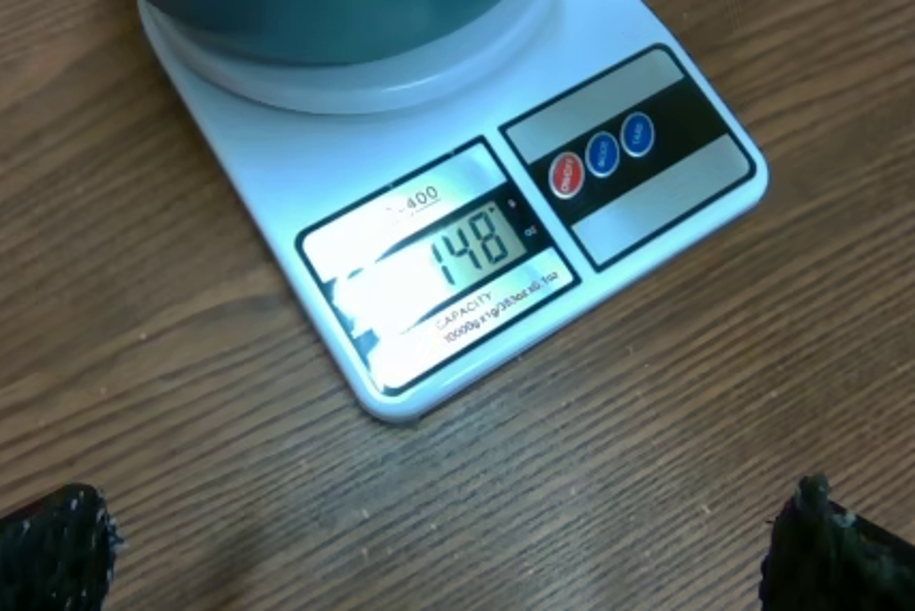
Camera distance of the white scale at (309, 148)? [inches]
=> 8.5 in
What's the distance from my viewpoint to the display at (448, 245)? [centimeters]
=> 20.8 cm
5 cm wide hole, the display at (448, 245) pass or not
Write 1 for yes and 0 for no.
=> 1
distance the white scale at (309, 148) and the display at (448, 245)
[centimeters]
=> 5.3 cm
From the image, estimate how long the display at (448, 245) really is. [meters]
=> 0.056 m
